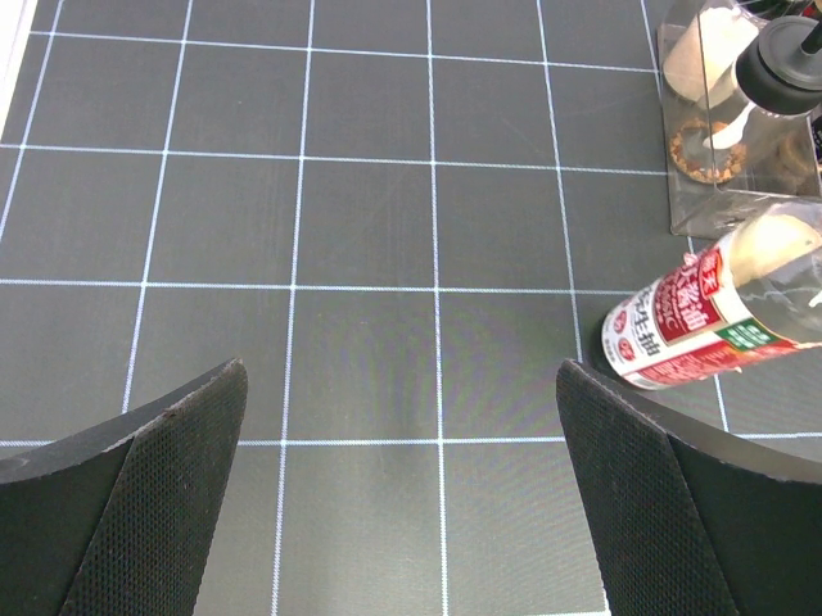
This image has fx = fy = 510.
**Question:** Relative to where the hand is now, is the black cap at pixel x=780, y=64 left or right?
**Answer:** right

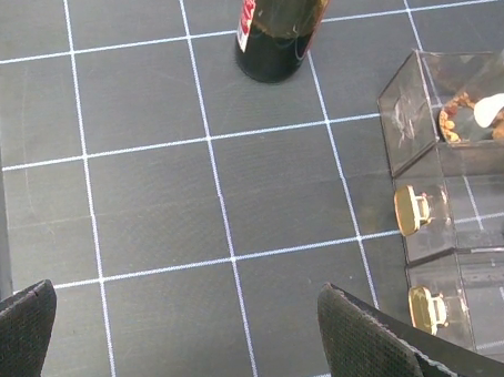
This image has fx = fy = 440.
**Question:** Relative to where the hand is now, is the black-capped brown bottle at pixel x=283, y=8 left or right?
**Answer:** right

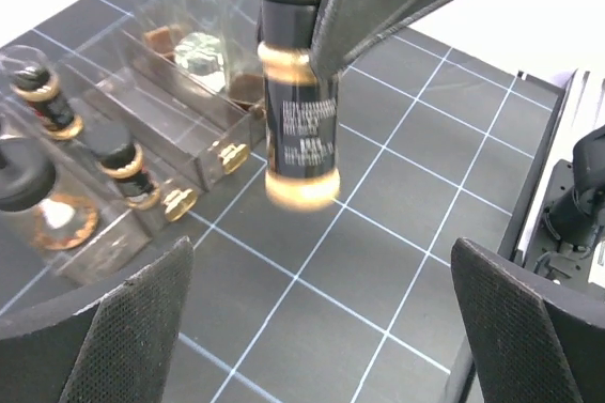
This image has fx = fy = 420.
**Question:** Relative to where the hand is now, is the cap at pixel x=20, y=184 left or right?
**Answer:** left

